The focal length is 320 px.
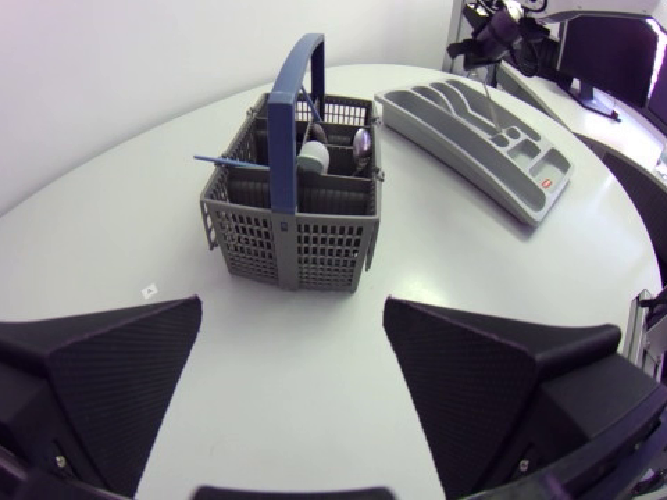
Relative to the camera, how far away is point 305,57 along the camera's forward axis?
0.678ft

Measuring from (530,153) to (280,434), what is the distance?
624 mm

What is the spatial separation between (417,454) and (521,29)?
0.512 m

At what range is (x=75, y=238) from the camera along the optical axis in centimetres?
34.4

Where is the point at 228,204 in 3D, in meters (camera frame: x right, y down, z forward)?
(-0.084, -0.036, 0.242)

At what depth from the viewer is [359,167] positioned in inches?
12.27

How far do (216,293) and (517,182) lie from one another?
483 mm

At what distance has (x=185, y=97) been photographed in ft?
1.826

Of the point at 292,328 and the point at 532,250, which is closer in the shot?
the point at 292,328

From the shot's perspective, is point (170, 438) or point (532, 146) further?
point (532, 146)

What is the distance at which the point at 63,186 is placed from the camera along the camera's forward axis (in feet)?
1.344

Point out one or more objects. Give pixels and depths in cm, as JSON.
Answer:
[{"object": "blue handle", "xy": [285, 125], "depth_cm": 18.5}, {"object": "grey cutlery basket", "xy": [299, 221], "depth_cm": 24.5}]

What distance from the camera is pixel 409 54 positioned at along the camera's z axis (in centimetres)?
99.7

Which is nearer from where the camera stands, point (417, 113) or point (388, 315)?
point (388, 315)

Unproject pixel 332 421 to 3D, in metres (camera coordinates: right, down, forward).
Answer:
(0.004, 0.153, 0.251)

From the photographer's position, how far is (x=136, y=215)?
38.0 cm

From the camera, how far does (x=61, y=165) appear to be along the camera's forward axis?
1.408 feet

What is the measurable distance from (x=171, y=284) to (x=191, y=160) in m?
0.240
